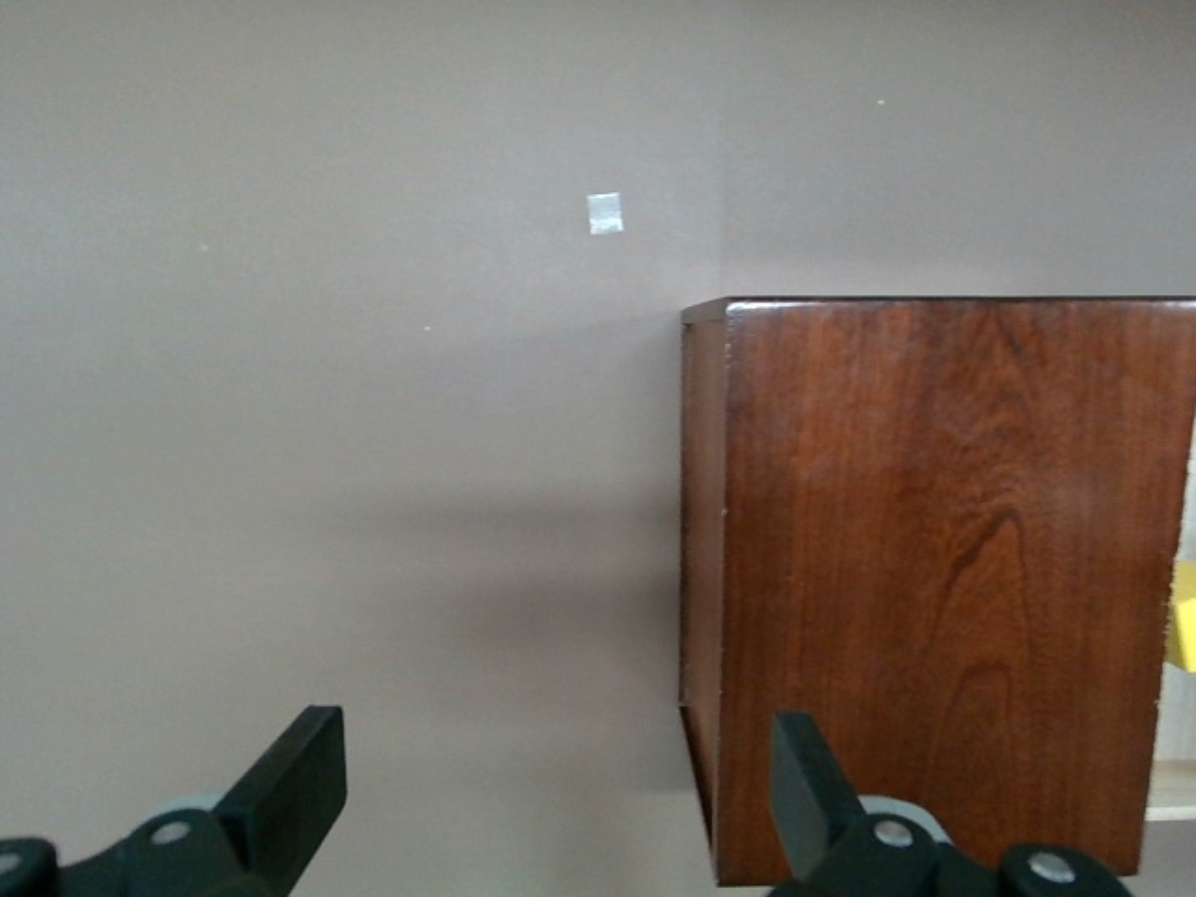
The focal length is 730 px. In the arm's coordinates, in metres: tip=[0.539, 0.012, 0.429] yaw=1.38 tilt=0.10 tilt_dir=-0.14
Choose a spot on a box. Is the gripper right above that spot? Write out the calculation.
Box: at (953, 580)
Where the gripper would land: (588, 434)
Offset right in the picture ≈ 0.203 m
Offset up in the picture ≈ -0.053 m
Picture right, in the arm's axes = (cos(yaw), sin(yaw)) = (cos(1.38), sin(1.38)) = (0.190, 0.982)
Picture up, in the arm's axes = (-sin(yaw), cos(yaw)) = (-0.982, 0.190)
Move = offset right × picture right + offset up × picture up = 0.203 × (0.190, 0.982) + (-0.053) × (-0.982, 0.190) = (0.091, 0.189) m
Target = tip + move = (0.539, 0.012) + (0.091, 0.189) = (0.630, 0.201) m
Distance to move = √(0.091² + 0.189²) = 0.210 m
Lined up (within 0.02 m)? 0.210 ≥ 0.02, so no
